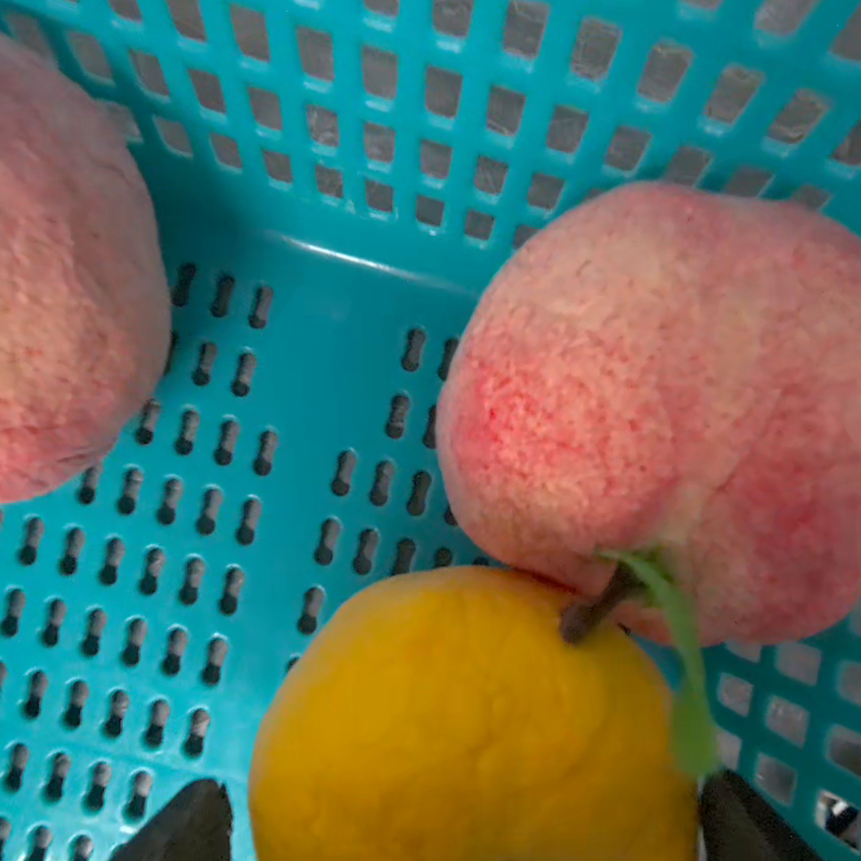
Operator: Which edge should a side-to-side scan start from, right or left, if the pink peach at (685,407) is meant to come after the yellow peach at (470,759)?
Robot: left
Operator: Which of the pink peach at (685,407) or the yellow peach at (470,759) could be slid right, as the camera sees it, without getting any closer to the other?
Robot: the pink peach
